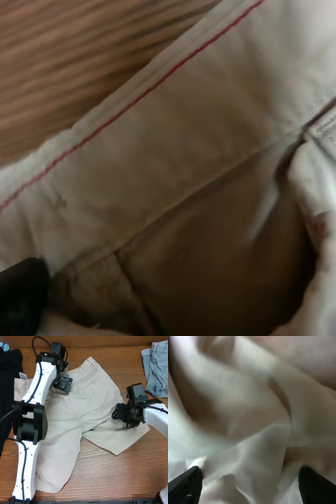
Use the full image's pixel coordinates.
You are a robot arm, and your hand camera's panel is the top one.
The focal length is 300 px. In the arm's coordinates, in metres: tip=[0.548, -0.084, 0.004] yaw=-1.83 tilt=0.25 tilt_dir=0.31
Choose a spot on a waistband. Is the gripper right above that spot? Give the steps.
Waistband: at (173, 121)
Spot straight below the gripper: (192, 268)
Error right in the image: about -0.007 m
Error up in the image: about 0.048 m
Image right, in the arm's axes = (cos(yaw), sin(yaw)) = (cos(-1.83), sin(-1.83)) = (-0.256, -0.967)
Image up, in the arm's axes = (-sin(yaw), cos(yaw)) = (0.967, -0.256)
Move = error right * image right + error up * image up = -0.007 * (-0.256, -0.967) + 0.048 * (0.967, -0.256) = (0.048, -0.006) m
Target = tip + move = (0.548, -0.084) + (0.048, -0.006) = (0.596, -0.090) m
Length of the move = sqrt(0.048^2 + (-0.006)^2) = 0.048 m
Lined up (within 0.02 m)? 0.048 >= 0.02, so no
